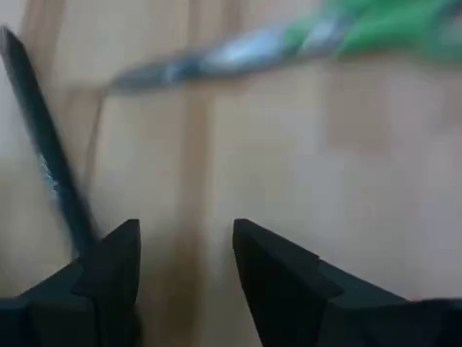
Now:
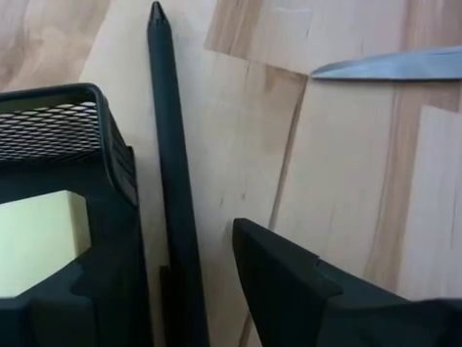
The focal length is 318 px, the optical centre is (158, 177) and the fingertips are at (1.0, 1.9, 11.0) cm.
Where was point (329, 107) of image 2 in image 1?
[128, 116]
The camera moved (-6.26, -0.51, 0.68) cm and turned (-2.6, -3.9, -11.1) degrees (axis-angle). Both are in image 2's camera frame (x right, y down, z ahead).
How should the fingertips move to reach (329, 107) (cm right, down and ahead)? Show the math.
Match in image 1: (128, 116)
Lens distortion: small
Without the rotation = (128, 116) rotated by (2.6, 3.9, 11.1) degrees = (163, 99)
Shift in x = 163 − 329 = -166 px
Pixels from centre = 163 − 158 = 5 px
Depth = (focal length × move right − pixels from centre × move ahead) ÷ shift = (318 × (-6.26) − 5 × 0.68) ÷ (-166) = (-1990.68 − 3.4) ÷ (-166) = -1994.08 ÷ (-166) = 12.0 cm
Right of the camera = (x − centre x) × depth ÷ focal length = (329 − 158) × 12.0 ÷ 318 = 6.5 cm
Down from the camera = (y − centre y) × depth ÷ focal length = (107 − 177) × 12.0 ÷ 318 = -2.6 cm
From the fingertips = (right, down, depth) − fingertips = (6.5, -2.6, 12.0) − (1.0, 1.9, 11.0) = (5.5, -4.5, 1.0) cm
Between the fingers? no
